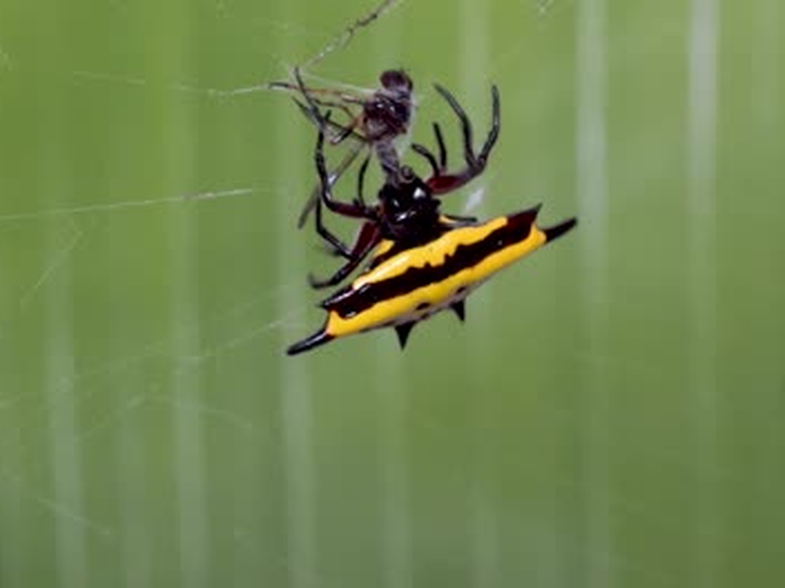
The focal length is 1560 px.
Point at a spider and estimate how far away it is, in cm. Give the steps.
Pixel: (429, 275)
Opposite edges: (288, 348), (574, 219)
Size in pixels = √((574 − 288)² + (348 − 219)²) = 314 px
True size ≈ 1.3 cm
Distance from the camera = focal length × true size / size in pixels = 1560 × 1.3 / 314 = 6.5 cm
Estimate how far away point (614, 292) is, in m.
0.093
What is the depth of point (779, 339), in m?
0.090
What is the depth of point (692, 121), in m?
0.091
